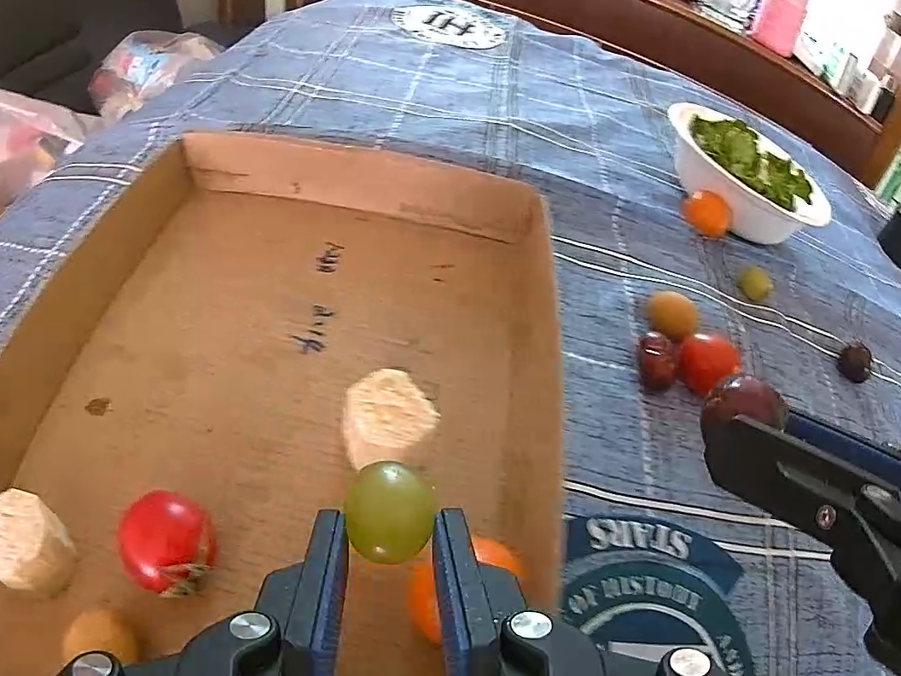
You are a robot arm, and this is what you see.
Q: To shift a digital zoom from framing the dark red fruit seen at (743, 393) to framing the red tomato seen at (165, 532), which horizontal direction must the view pan in the image, right or left?
A: Left
Q: Which way would a fan aimed from the dark red fruit seen at (743, 393) at the red tomato seen at (165, 532) push the air, left or right as seen by the camera?
A: Left
